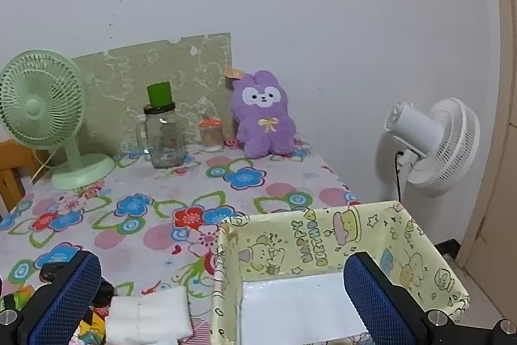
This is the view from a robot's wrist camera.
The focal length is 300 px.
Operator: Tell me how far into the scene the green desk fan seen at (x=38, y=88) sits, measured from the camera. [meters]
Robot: 0.482m
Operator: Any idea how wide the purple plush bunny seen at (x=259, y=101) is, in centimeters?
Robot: 12.1cm
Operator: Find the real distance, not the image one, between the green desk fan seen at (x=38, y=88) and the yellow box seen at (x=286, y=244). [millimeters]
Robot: 521mm
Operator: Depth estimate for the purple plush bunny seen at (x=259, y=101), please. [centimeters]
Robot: 66.2cm
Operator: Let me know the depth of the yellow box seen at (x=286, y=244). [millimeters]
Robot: 294mm
